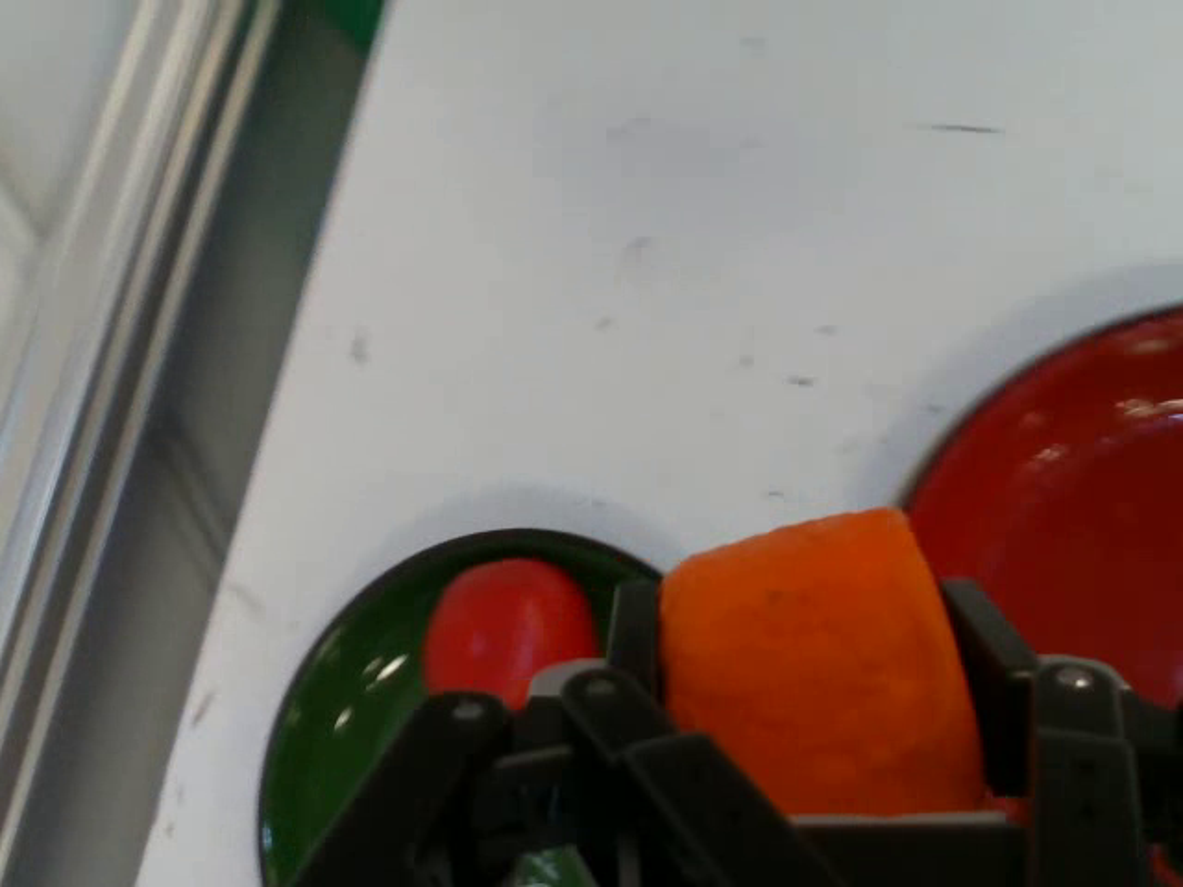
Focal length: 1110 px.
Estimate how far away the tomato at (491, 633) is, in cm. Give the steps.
Actual span ≈ 6.5 cm
Endpoints: (427, 633), (597, 633)
Span in the image = 597 − 427 = 170 px
Distance from the camera = focal length × actual span ÷ span in the image = 1110 × 6.5 ÷ 170 = 42.4 cm
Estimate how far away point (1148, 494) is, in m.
0.416
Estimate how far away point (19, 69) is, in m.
0.576
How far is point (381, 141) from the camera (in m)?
0.571
